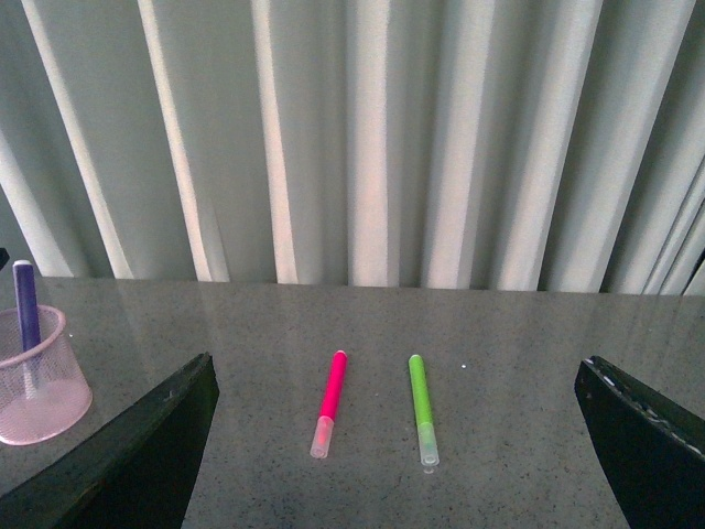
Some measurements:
Depth to the spot at (x=20, y=413), please.
38.3 cm
Range to the spot at (x=138, y=319)?
58.6 cm
From where this photo was taken, how far away is the spot at (x=53, y=230)?
64.3 cm
Roughly how far is the spot at (x=20, y=413) from the spot at (x=53, y=230) in the actual scene?
35.3 cm
Estimate depth: the spot at (x=295, y=499).
35.8 cm
Please identify which of the spot at (x=336, y=228) and the spot at (x=488, y=472) is nearest the camera.
the spot at (x=488, y=472)
More than 110 cm between the camera and the spot at (x=255, y=258)? Reply YES or NO.
NO
What distance is there between the spot at (x=336, y=228) and the spot at (x=295, y=499)?
39.1 cm
